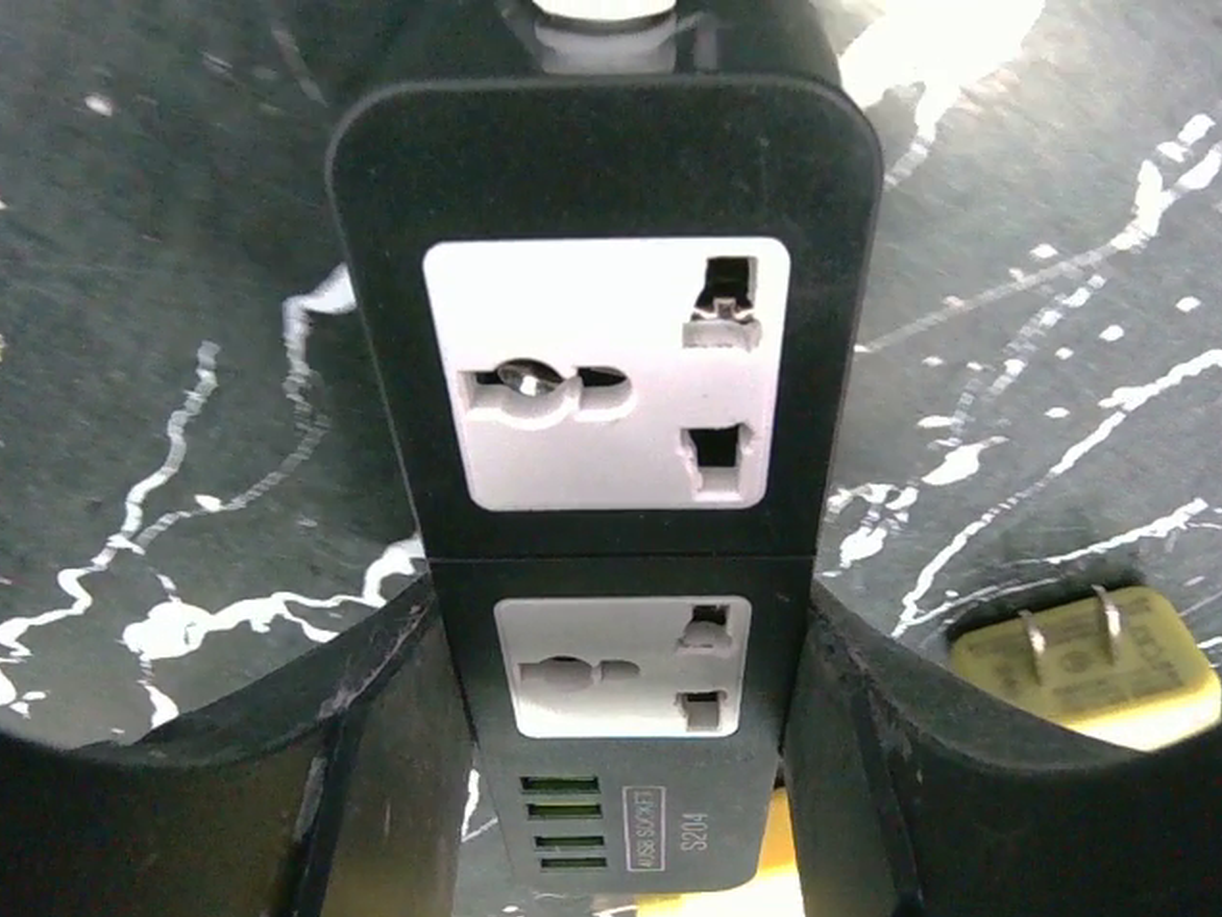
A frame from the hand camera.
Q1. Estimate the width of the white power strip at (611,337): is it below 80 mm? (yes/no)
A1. yes

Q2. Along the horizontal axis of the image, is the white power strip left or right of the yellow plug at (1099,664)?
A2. left

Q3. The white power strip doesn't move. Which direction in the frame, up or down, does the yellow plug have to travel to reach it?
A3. up

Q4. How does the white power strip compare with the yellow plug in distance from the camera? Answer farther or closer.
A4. closer

